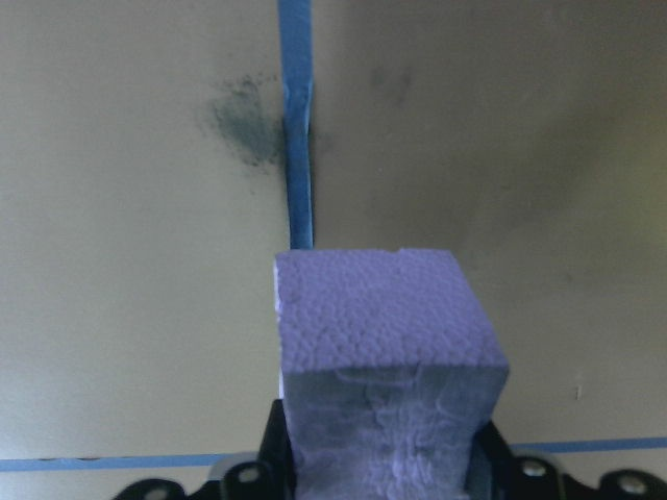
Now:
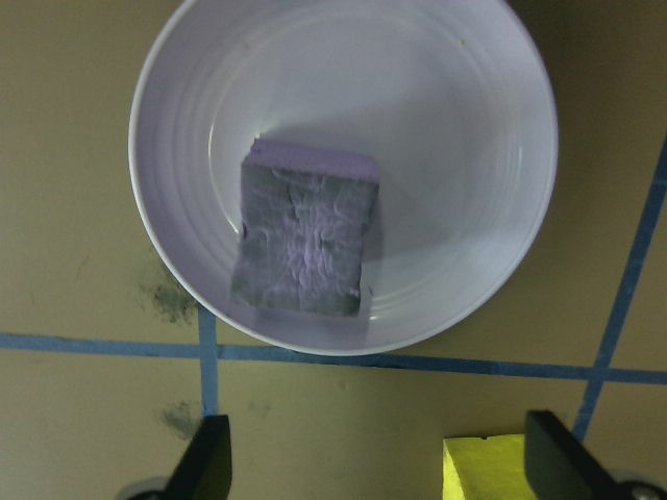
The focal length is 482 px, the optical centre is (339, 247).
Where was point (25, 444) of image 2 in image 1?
out of view
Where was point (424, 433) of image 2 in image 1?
out of view
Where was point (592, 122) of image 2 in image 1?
out of view
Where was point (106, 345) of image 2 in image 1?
out of view
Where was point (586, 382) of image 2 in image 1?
out of view
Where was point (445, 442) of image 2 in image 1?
out of view
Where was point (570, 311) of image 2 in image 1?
out of view
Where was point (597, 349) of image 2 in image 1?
out of view
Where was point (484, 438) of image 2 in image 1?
out of view
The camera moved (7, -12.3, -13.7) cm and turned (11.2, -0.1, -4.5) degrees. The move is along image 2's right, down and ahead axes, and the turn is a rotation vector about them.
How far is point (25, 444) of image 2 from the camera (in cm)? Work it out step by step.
Same point in image 1: out of view, so can't triangulate
Depth by eye ≈ 31.4 cm
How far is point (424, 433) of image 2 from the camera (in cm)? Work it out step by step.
Same point in image 1: out of view, so can't triangulate
Depth by eye ≈ 31.3 cm
